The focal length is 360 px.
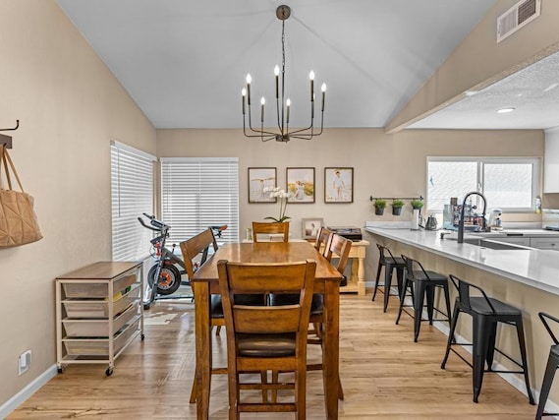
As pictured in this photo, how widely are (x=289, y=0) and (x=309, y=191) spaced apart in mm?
2686

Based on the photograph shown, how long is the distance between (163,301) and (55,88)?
9.29 ft

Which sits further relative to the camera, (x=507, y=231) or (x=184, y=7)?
(x=507, y=231)

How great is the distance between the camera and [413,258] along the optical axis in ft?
14.2

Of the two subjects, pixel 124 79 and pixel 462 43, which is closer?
pixel 462 43

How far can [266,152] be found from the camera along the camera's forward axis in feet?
16.8

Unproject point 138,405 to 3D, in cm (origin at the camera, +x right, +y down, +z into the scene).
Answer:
(-91, 125, 230)

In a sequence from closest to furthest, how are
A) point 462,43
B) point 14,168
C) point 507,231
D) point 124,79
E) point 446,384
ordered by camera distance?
point 14,168
point 446,384
point 462,43
point 124,79
point 507,231

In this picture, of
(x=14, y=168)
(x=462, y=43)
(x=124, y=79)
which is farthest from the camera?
(x=124, y=79)

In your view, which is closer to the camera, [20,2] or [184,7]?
[20,2]

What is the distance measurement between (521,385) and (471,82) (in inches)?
92.4

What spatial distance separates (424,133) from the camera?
5252mm

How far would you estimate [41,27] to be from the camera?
2496 millimetres

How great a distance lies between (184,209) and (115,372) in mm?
2720

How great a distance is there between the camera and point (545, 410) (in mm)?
2256

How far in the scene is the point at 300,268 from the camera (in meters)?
1.70

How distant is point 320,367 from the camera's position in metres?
2.20

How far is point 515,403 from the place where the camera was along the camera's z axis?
2380 millimetres

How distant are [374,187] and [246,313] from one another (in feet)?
12.8

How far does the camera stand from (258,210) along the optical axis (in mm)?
5184

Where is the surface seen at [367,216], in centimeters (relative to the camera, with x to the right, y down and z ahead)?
(125, 10, 523)

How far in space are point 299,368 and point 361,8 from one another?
8.92 feet

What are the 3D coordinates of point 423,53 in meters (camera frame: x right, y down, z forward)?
(1.36, -1.48, 3.51)
